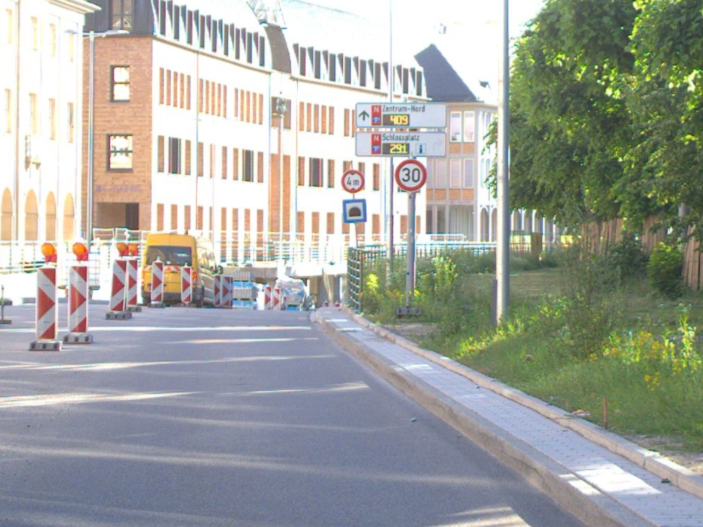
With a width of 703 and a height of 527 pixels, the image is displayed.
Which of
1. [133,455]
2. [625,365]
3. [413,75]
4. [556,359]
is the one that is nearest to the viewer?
[133,455]

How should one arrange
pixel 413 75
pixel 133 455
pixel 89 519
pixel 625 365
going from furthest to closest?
pixel 413 75, pixel 625 365, pixel 133 455, pixel 89 519

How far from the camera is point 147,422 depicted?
20297 millimetres

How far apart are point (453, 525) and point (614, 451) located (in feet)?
9.58

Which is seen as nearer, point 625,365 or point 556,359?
point 625,365

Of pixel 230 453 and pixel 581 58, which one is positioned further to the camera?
pixel 581 58

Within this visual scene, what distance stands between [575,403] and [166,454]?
361cm

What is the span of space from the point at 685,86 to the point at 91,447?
28183 mm

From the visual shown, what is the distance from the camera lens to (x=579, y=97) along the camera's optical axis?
192ft

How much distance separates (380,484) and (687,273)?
1499 inches

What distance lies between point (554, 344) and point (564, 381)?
4.05 meters

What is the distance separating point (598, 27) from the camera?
50854mm

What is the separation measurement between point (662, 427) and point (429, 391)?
8.06m

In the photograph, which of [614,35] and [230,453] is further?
[614,35]

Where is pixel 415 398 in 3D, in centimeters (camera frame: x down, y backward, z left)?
(129, -2311, -61)

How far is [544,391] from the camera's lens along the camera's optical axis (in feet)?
67.2

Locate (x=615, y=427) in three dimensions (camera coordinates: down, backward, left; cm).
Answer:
(112, -1659, -181)

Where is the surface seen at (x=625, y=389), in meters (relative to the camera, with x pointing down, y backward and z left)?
(0.98, -19.03, -2.16)

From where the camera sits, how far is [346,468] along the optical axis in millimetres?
16104

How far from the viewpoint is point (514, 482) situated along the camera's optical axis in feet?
49.4

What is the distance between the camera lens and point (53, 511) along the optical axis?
541 inches

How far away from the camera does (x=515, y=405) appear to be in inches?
779

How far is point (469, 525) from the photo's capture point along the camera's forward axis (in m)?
12.9
